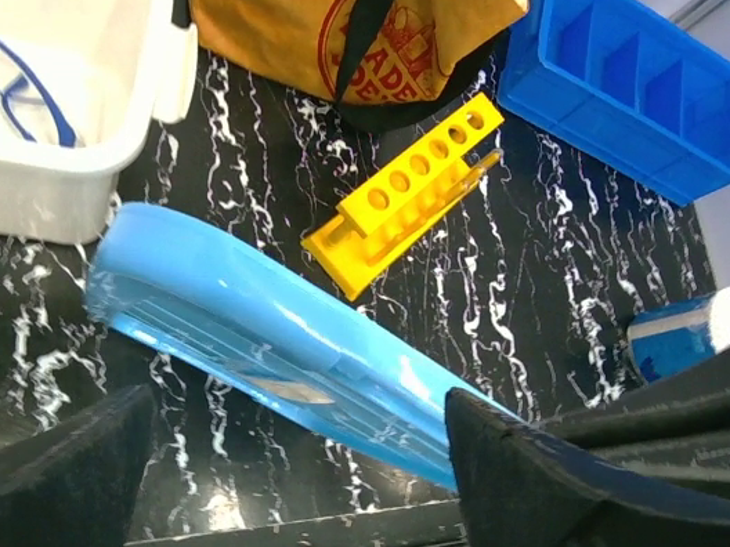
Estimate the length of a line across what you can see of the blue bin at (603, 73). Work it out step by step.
Actual size ≈ 21.0 cm
Edges: (597, 158), (671, 25)
Size in the image = √((671 − 597)² + (158 − 25)²) = 152 px
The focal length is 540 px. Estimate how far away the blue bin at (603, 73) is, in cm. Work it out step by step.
Depth = focal length × actual size / size in the image = 540 × 21.0 / 152 = 74.6 cm
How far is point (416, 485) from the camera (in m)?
0.530
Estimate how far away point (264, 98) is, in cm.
57.7
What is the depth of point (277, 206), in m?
0.551
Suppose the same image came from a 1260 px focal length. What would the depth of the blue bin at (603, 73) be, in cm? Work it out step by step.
Depth = focal length × actual size / size in the image = 1260 × 21.0 / 152 = 174.1 cm
